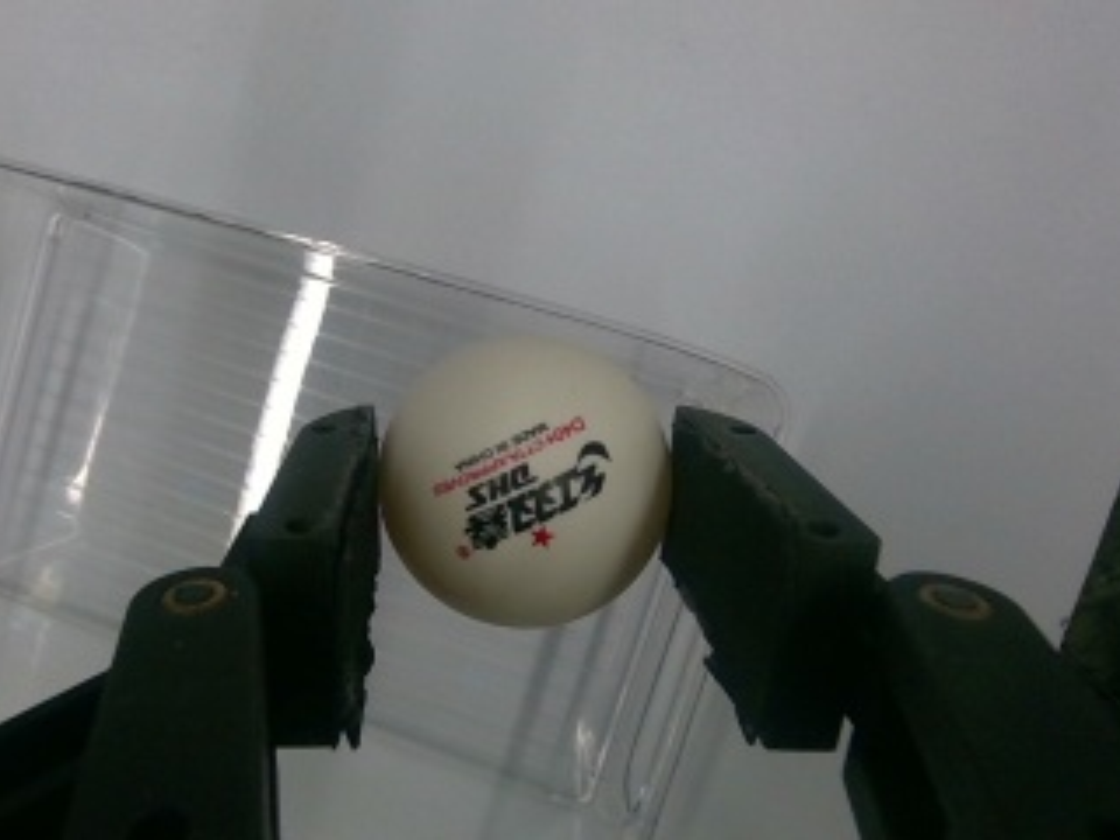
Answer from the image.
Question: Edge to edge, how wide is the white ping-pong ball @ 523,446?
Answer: 3.3 centimeters

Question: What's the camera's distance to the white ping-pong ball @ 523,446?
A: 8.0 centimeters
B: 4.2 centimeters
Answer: A

